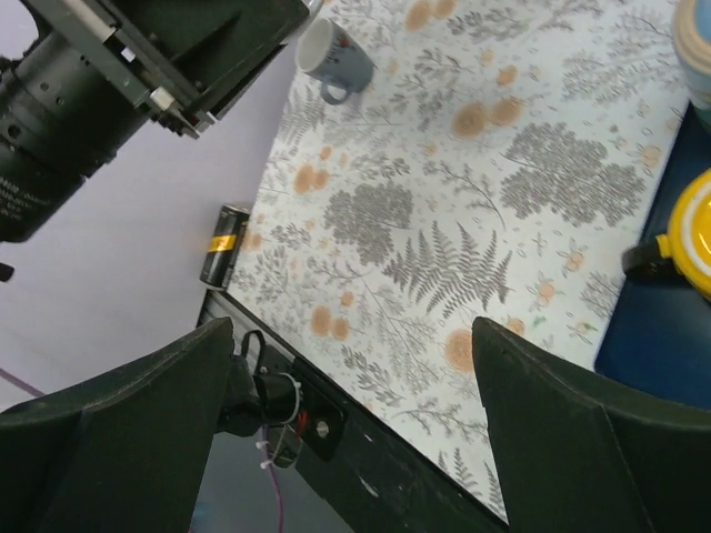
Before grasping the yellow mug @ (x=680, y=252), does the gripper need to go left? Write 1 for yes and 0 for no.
0
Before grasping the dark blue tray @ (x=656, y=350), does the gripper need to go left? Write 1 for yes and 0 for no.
0
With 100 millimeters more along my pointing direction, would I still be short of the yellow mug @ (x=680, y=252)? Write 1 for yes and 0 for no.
0
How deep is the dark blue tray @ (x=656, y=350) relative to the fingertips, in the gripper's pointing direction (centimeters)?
That'd be 7.6 centimeters.
